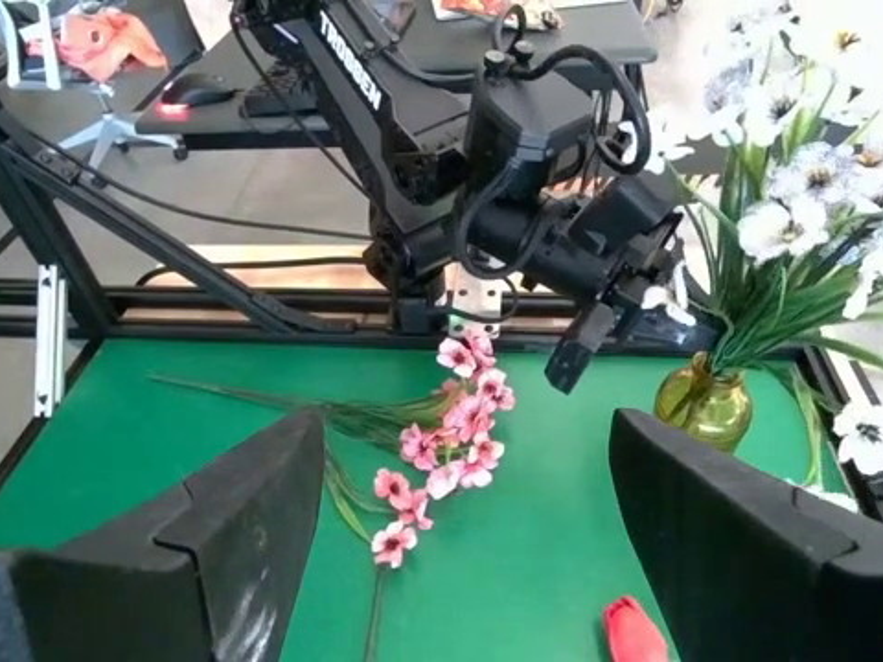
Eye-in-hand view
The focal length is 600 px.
1. Which side border of the image, right or left, has more space between it and the whitish bloom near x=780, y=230?
left
2. Reading the picture as a north-up map, is the amber vase further north than the whitish bloom?
no
